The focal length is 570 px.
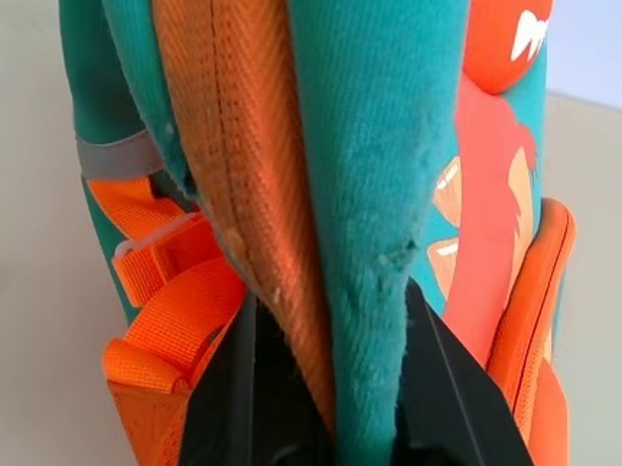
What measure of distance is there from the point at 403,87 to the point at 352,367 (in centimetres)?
3.0

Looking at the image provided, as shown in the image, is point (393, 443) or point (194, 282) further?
point (194, 282)

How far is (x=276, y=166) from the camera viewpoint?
61 mm

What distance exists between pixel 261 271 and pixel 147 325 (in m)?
0.058

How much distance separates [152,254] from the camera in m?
0.139

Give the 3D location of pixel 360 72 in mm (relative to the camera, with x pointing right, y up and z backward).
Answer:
(5, 17, -60)

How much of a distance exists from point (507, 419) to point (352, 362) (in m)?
0.018

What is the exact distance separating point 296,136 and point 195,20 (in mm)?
18

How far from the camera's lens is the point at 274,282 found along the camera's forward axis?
63 millimetres

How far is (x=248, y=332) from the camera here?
2.75 inches

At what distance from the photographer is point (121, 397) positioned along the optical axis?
11.3 cm

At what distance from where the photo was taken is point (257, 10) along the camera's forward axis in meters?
0.061

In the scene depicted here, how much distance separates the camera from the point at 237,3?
0.202 ft

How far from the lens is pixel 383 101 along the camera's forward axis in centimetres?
6.0

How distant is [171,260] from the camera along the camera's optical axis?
5.45 inches

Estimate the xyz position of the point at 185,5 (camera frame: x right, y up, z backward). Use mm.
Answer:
(-14, 26, -64)

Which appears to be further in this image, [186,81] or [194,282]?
[194,282]

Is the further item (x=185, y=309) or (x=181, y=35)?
(x=185, y=309)

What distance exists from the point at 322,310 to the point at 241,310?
15mm

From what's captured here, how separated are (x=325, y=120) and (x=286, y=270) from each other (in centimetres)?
1.7

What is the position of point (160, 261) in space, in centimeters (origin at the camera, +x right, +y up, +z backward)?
(-3.7, -0.7, -13.9)
